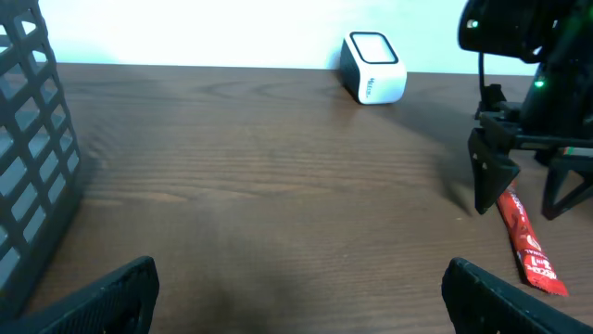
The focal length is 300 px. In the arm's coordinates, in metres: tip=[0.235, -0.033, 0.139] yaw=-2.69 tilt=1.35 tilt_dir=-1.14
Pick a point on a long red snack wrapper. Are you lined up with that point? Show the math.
Long red snack wrapper: at (540, 273)
Where the gripper would land if lowered straight down: below the image
Offset right in the image ≈ 0.239 m
Offset up in the image ≈ 0.102 m
Image right, in the arm's axes = (cos(yaw), sin(yaw)) = (cos(-2.69), sin(-2.69)) = (-0.900, -0.436)
Image up, in the arm's axes = (-sin(yaw), cos(yaw)) = (0.436, -0.900)
Move = offset right * image right + offset up * image up = 0.239 * (-0.900, -0.436) + 0.102 * (0.436, -0.900) = (-0.171, -0.196) m
Goal = tip + move = (0.235, -0.033) + (-0.171, -0.196) = (0.064, -0.229) m
Length of the move = sqrt((-0.171)^2 + (-0.196)^2) = 0.260 m
Lined up (within 0.02 m)? 0.260 >= 0.02, so no
